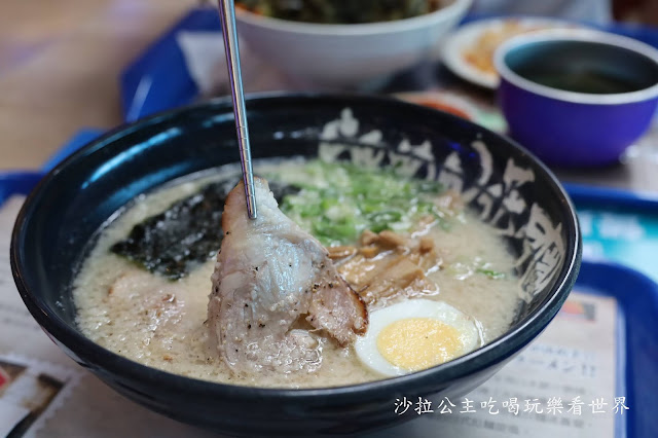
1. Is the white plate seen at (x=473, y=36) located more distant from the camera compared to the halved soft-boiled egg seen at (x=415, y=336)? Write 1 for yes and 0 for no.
1
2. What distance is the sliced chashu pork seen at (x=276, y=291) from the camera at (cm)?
35.6
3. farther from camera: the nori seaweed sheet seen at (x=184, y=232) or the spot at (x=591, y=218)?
spot at (x=591, y=218)
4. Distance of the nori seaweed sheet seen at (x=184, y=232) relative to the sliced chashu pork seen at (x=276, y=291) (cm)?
10.2
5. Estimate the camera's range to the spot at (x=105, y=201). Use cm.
43.9
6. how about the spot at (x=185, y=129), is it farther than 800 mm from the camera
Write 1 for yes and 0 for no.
0
